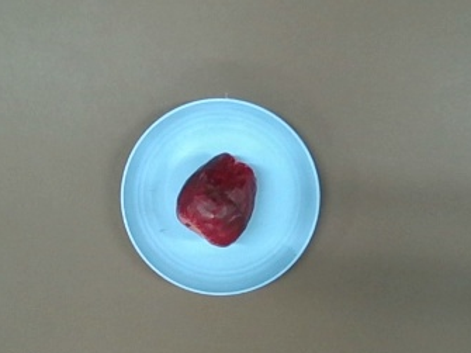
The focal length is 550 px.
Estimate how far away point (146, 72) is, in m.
0.556
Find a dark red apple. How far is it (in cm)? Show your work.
Pixel: (217, 200)
Edges: (197, 232), (243, 163)
Span in the image = sqrt((243 - 197)^2 + (232 - 163)^2) = 83 px
Real span: about 7.6 cm
Depth = focal length * real span / span in the image = 550 * 7.6 / 83 = 50.4 cm
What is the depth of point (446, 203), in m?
0.572
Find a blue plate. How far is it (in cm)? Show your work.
Pixel: (204, 130)
Edges: (121, 196), (319, 196)
Span in the image = 319 - 121 = 198 px
Real span: about 19.9 cm
Depth = focal length * real span / span in the image = 550 * 19.9 / 198 = 55.3 cm
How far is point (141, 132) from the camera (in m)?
0.564
